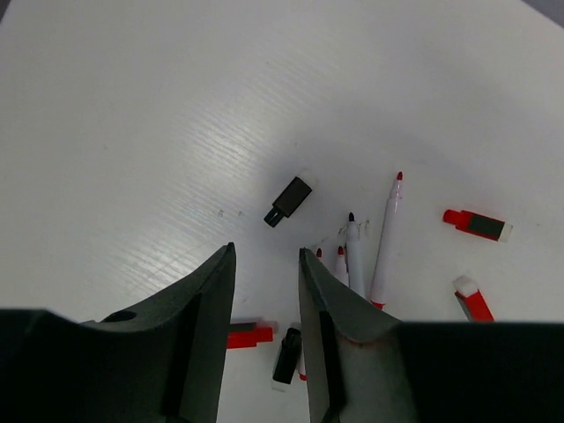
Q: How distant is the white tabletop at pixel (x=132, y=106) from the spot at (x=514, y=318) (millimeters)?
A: 284 mm
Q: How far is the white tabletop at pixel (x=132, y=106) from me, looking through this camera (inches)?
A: 8.2 in
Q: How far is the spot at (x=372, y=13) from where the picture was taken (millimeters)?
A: 204 mm
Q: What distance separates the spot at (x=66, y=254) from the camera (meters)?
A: 0.220 m
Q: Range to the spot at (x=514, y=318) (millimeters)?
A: 230 mm
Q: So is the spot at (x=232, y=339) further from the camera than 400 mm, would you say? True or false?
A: false
